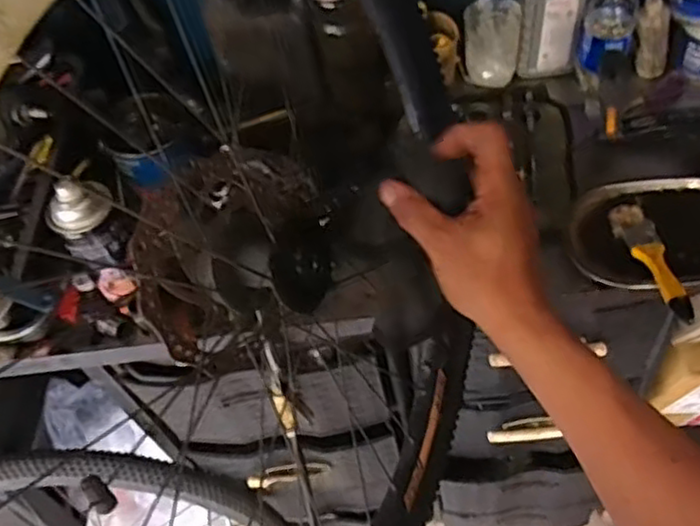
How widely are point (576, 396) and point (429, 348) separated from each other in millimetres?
299

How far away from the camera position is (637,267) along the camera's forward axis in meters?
0.74

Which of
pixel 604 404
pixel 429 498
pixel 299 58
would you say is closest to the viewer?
pixel 604 404

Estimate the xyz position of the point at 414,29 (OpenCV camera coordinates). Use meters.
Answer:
(0.062, -0.213, 0.665)

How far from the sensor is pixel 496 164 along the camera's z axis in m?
0.45

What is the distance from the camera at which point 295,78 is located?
0.94m

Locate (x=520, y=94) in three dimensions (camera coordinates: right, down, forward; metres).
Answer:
(0.229, -0.221, 0.934)

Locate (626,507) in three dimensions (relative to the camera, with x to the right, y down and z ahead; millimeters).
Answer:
(164, 145, 391)

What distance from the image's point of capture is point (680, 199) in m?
0.79

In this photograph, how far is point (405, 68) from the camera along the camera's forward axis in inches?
26.23

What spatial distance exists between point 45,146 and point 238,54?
25.6cm

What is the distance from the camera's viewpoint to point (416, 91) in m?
0.68

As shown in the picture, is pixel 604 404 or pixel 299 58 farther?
pixel 299 58

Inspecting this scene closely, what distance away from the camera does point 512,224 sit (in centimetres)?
42.7

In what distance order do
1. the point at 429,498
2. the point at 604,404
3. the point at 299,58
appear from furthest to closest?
the point at 299,58, the point at 429,498, the point at 604,404

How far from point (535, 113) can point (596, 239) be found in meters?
0.22

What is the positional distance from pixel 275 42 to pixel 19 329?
1.474ft

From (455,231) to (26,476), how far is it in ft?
2.95

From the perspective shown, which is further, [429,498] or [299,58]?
[299,58]

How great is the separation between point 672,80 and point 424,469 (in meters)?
0.65

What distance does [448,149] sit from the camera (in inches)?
18.36

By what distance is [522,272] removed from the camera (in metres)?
0.42
